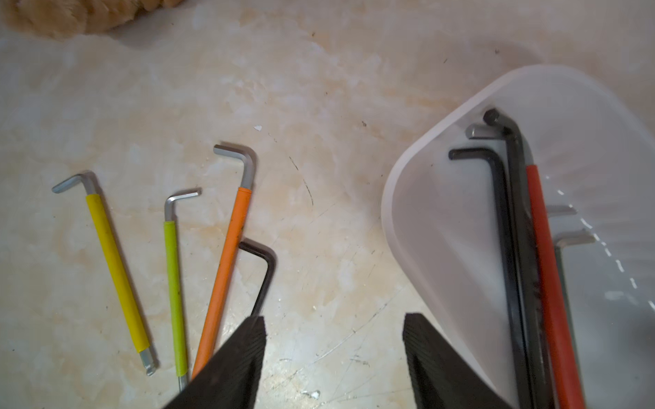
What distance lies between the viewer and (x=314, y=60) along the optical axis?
229 millimetres

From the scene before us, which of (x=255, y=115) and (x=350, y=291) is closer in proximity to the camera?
(x=350, y=291)

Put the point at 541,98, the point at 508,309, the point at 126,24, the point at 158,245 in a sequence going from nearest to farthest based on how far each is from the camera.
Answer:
1. the point at 541,98
2. the point at 508,309
3. the point at 158,245
4. the point at 126,24

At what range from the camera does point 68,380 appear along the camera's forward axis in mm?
206

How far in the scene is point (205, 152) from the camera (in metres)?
0.22

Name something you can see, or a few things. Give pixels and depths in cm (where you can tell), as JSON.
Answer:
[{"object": "storage box", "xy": [389, 212]}, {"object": "orange hex key", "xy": [227, 270], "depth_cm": 20.2}, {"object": "green hex key", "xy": [172, 285], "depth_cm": 20.5}]

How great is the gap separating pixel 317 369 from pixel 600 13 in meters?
0.40

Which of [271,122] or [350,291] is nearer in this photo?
[350,291]

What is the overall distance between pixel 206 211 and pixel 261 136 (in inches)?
3.28

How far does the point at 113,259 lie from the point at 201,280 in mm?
80

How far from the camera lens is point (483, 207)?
0.20 metres

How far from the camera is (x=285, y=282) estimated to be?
204 millimetres

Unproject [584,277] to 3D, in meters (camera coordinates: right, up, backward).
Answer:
(0.211, -0.056, -0.190)

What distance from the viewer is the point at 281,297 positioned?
203mm

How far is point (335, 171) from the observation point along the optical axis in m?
0.21

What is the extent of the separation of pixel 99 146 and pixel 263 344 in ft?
0.84

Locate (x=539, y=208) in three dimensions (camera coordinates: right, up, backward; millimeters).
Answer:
(167, -3, -182)

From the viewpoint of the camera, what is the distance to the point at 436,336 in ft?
0.27
